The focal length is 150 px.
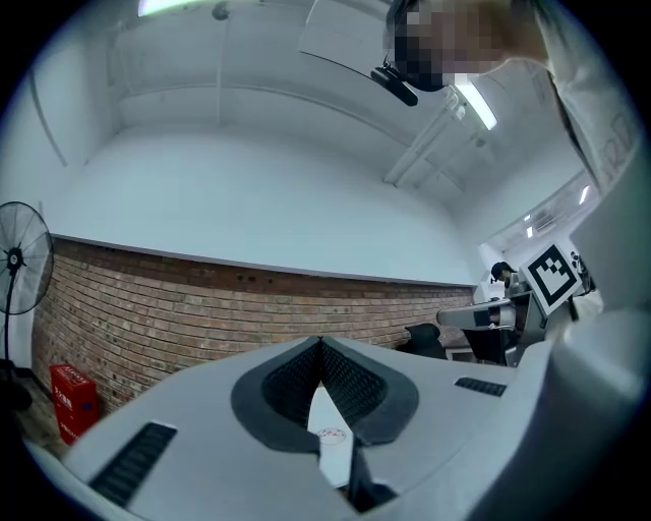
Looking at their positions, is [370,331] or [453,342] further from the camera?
[453,342]

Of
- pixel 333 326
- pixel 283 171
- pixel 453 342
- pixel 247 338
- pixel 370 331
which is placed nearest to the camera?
pixel 247 338

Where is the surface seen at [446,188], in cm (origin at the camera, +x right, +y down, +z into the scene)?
(245.1, -147.4, 251.0)

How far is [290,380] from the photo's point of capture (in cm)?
6.8

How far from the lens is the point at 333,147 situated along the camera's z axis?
184.4 cm

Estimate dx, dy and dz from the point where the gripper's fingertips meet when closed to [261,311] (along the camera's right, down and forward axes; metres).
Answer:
(-0.411, 0.269, 0.784)

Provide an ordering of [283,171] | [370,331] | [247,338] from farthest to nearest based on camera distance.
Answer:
[283,171] > [370,331] > [247,338]

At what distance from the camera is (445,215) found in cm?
259.3

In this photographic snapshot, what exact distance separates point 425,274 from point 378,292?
2.126 ft

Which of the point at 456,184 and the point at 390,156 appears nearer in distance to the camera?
the point at 390,156

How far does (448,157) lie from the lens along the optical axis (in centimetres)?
189.7

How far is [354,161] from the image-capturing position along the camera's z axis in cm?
190.1

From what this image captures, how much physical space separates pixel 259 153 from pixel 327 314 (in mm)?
1632

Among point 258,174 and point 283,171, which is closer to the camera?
point 258,174

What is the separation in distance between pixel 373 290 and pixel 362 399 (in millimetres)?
1315

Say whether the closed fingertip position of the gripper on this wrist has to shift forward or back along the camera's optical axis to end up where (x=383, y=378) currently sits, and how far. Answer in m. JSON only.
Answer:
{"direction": "back", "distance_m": 0.057}

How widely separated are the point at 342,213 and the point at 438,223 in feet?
6.603

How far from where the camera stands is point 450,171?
7.357ft

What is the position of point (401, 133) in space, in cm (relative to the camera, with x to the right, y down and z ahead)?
(106.3, -180.3, 168.5)

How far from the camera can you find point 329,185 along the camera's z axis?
1.446 metres

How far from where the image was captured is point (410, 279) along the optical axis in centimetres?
134.8

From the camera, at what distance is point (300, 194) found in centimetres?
124.9

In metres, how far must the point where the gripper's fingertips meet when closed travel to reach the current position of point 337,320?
1.026

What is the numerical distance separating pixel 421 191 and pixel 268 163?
2.692 m

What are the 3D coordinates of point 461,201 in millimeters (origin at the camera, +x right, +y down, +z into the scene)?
(2994, -1303, 2639)

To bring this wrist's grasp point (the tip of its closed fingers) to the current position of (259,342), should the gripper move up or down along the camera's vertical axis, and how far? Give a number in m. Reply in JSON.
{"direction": "down", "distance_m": 0.437}

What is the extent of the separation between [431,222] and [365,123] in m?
1.737
